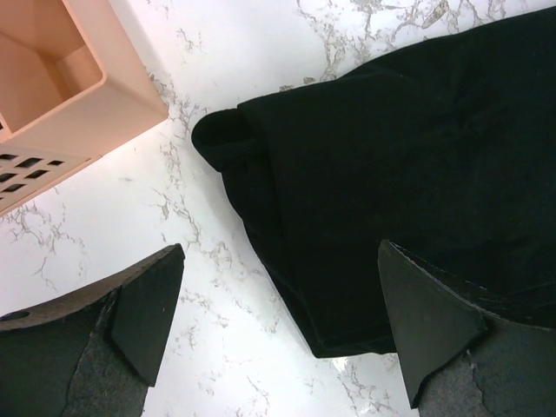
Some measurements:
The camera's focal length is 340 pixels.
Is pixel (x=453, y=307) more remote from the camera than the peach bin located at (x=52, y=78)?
No.
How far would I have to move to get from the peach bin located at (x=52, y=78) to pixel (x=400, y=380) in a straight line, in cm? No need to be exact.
35
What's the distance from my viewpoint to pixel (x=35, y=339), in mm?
61
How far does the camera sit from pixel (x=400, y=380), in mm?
268
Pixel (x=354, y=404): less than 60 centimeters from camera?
Yes.
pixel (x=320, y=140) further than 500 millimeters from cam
No.
